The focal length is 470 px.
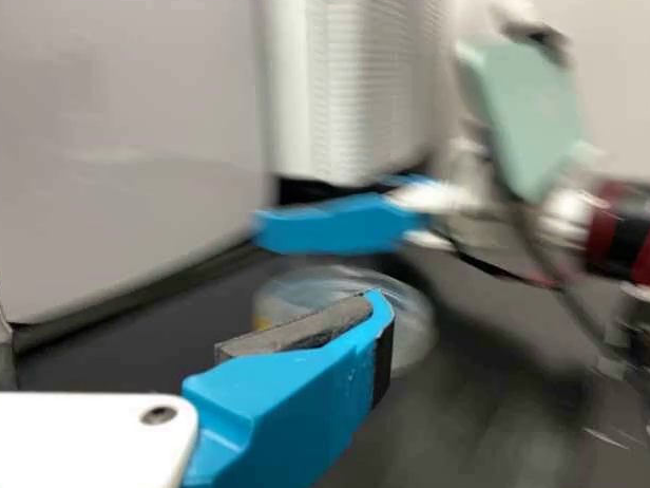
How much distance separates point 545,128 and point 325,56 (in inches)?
10.16

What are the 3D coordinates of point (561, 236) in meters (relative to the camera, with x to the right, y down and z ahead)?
(0.138, -0.005, 0.280)

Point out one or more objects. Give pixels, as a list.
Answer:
- petri dish (413, 329)

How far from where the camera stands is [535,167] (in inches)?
9.38

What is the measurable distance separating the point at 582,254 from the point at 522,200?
0.244 ft

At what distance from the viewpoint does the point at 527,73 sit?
245 millimetres

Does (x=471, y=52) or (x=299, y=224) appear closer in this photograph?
(x=471, y=52)

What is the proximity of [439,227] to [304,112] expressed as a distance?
0.23 metres

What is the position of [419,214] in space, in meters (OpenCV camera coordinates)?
(0.065, -0.020, 0.326)

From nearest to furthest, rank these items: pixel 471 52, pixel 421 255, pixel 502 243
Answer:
pixel 471 52
pixel 502 243
pixel 421 255

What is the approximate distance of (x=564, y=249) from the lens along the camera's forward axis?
0.927 ft

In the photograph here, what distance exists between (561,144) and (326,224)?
0.499ft

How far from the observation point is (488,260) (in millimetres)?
300

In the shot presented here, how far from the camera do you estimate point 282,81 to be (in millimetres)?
480

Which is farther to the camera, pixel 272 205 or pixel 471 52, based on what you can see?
pixel 272 205

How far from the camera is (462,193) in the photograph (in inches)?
11.79

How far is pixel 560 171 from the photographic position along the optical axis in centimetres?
27.1

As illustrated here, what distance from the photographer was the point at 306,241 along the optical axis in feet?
1.11
